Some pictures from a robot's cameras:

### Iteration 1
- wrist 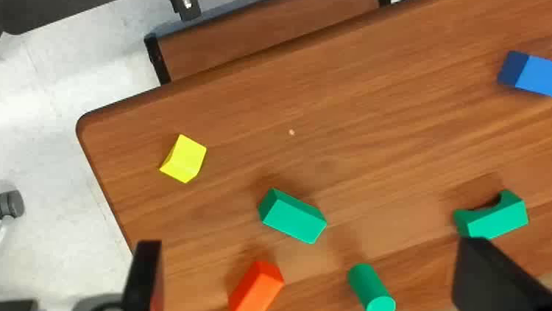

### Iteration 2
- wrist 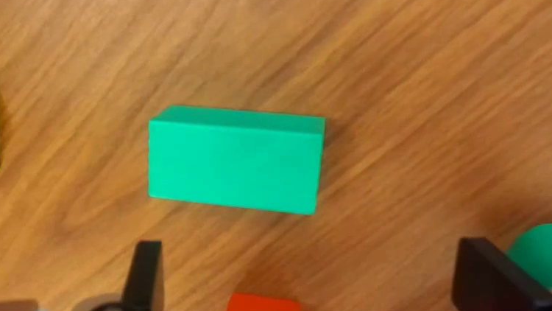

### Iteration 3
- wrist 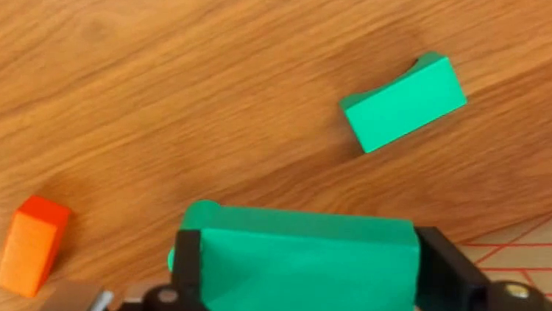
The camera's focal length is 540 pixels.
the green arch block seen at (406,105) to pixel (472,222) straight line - 11.5 centimeters
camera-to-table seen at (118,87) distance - 35.1 centimeters
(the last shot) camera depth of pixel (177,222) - 38.1 centimeters
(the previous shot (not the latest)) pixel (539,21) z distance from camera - 20.5 centimeters
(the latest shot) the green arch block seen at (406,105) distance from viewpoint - 33.1 centimeters
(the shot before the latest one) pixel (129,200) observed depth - 23.8 centimeters
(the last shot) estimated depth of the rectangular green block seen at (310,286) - 16.3 centimeters
